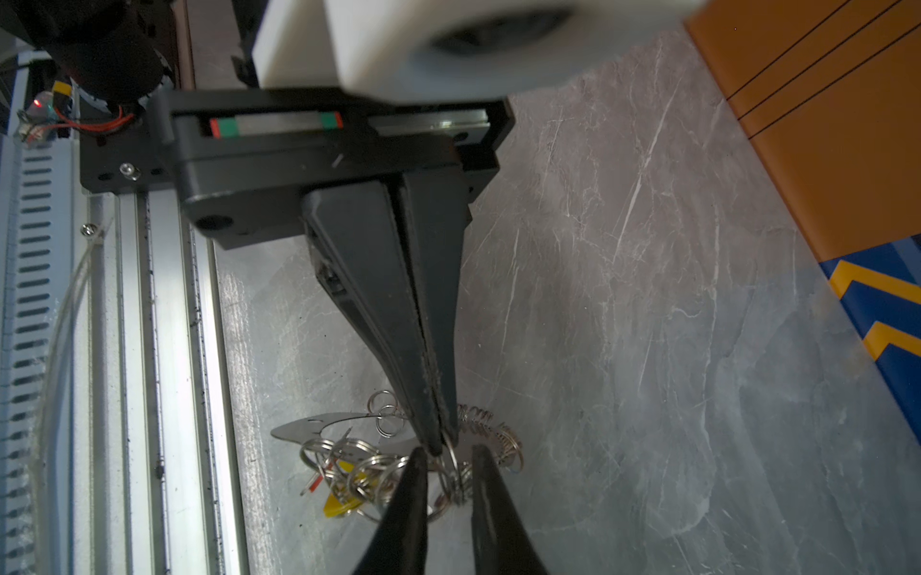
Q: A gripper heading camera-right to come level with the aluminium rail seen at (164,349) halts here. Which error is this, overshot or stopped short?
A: Overshot
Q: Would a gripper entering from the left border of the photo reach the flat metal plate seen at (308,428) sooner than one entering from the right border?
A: Yes
